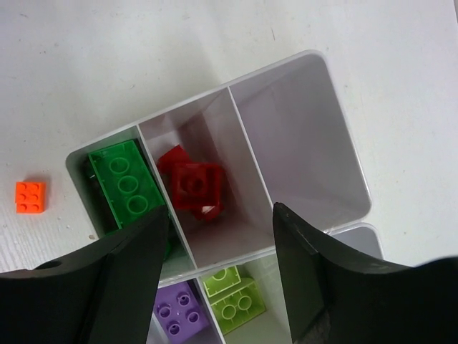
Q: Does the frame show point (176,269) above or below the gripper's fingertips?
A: below
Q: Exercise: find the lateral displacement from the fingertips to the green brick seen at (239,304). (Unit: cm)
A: 1.3 centimetres to the right
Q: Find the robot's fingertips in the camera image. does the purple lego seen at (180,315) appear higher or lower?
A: lower
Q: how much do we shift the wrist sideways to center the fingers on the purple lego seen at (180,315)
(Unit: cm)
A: 3.3 centimetres to the left
